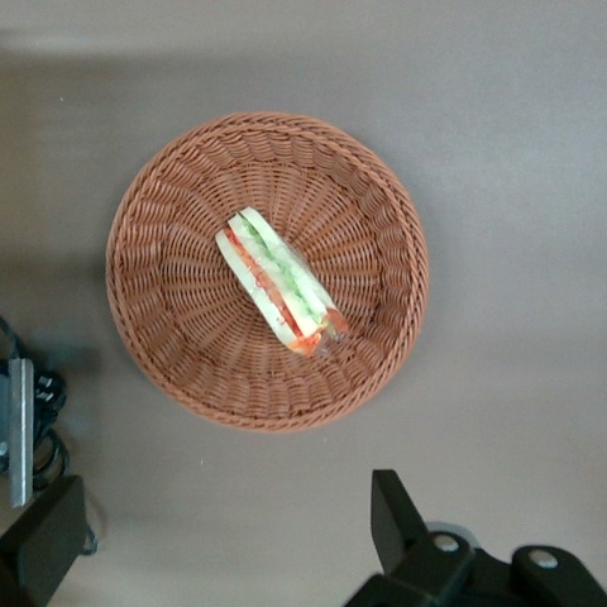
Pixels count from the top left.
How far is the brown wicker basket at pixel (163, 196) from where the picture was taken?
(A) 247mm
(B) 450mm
B
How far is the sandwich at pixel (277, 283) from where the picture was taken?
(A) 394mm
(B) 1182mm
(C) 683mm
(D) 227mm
A
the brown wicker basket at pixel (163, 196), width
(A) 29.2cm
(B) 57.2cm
A
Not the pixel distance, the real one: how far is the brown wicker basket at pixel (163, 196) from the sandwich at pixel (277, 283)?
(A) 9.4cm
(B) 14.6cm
B
